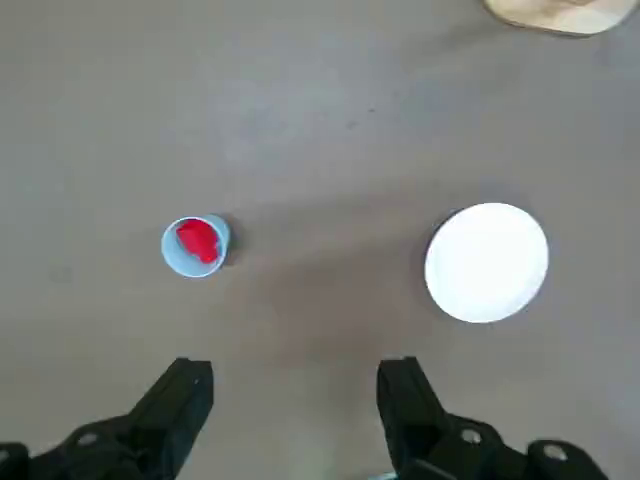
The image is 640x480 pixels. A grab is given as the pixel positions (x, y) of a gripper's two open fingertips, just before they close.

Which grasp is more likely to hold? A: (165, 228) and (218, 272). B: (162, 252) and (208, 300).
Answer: A

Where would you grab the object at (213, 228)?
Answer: [[176, 218], [224, 266]]

